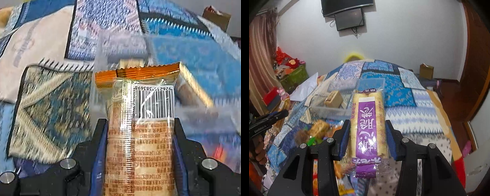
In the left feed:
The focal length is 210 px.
1. Checking: how far is the orange-edged packet at (140, 144) from my camera right now?
10.0cm
2. Checking: how far is the spot at (24, 1) from my camera right now?
119.8cm
3. Checking: how far is the spot at (219, 64) from my camera right now?
42.2cm
4. Checking: how far is the spot at (117, 167) from my camera right now?
9.6cm
5. Checking: how far is the spot at (0, 123) from my camera right now?
28.9cm
6. Checking: how far is the spot at (217, 95) from my camera right now?
36.7cm
7. What is the depth value of the spot at (207, 107)?
25.2cm
